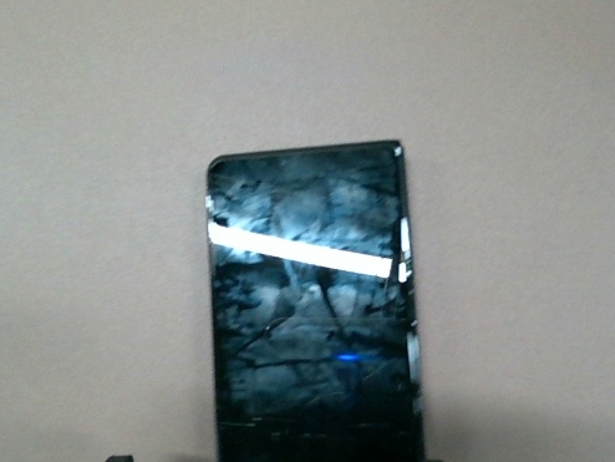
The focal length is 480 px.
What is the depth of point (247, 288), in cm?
17.0
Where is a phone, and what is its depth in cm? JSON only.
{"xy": [319, 421], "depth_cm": 16.4}
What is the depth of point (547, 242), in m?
0.173
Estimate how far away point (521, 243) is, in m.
0.174
